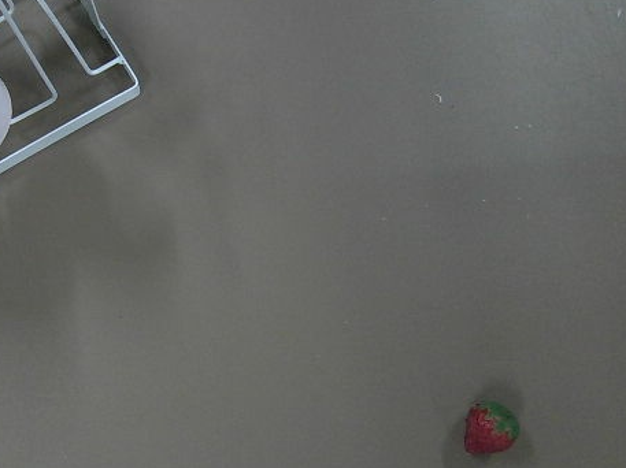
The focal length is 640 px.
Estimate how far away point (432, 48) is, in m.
0.489
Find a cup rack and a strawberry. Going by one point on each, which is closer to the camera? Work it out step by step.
Cup rack: at (37, 30), depth ≈ 49.1 cm
Strawberry: at (491, 424), depth ≈ 39.9 cm
Compare the depths: 39.9 < 49.1
Closer: strawberry
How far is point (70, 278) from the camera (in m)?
0.447
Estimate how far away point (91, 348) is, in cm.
43.6
